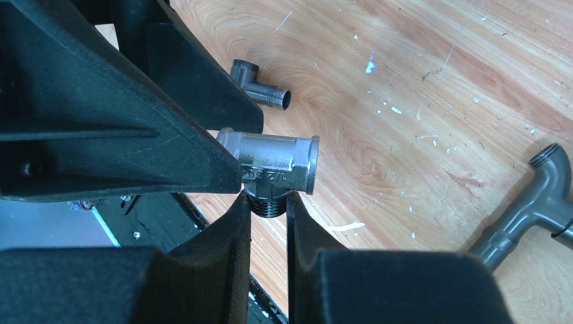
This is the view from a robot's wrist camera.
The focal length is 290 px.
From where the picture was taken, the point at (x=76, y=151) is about 10.5 cm away.
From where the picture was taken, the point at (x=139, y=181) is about 11.0 cm away.
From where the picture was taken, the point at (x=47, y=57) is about 8.9 cm away.
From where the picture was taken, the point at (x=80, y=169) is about 10.8 cm away.
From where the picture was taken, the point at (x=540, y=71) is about 19.0 cm away.
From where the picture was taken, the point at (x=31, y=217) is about 48.4 cm away.
